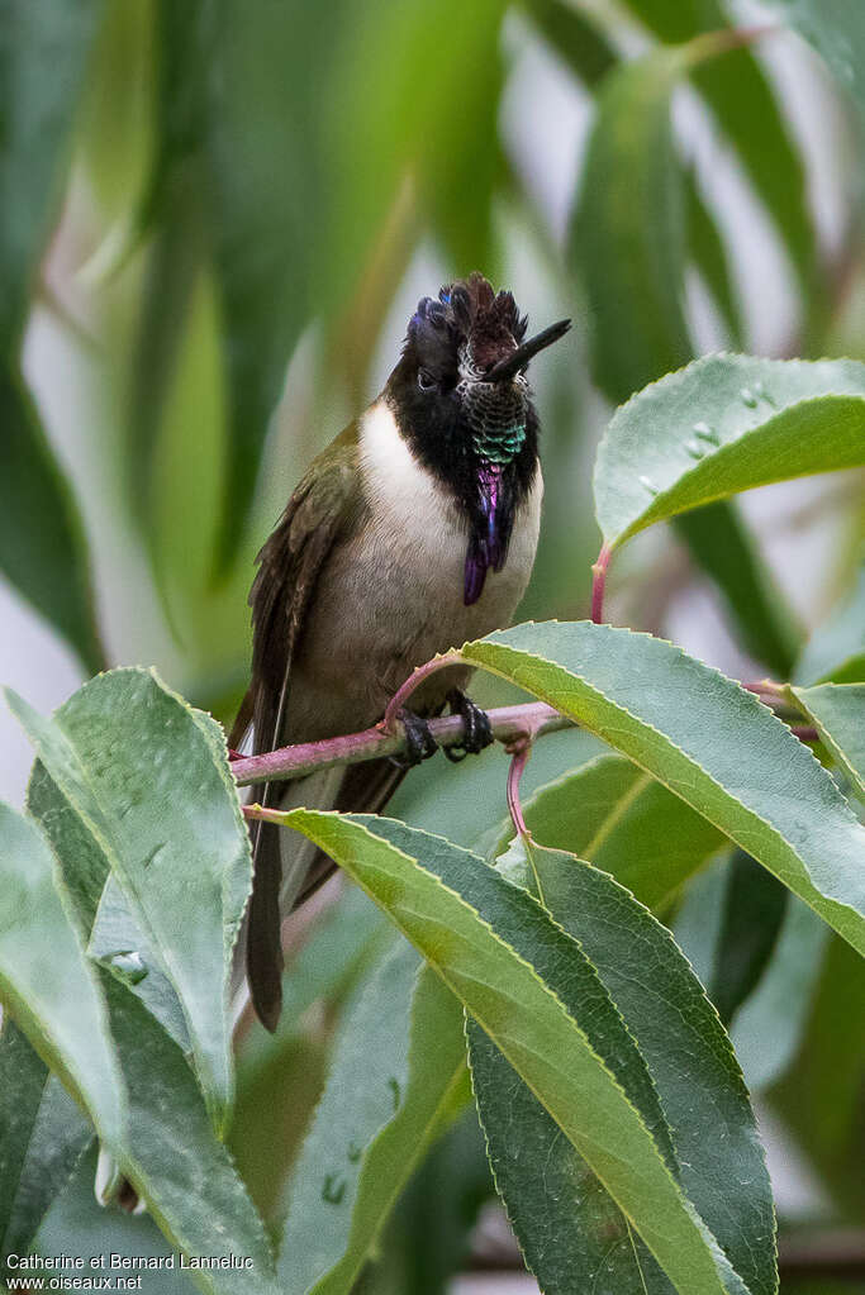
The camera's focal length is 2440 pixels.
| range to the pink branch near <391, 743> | 38 centimeters |
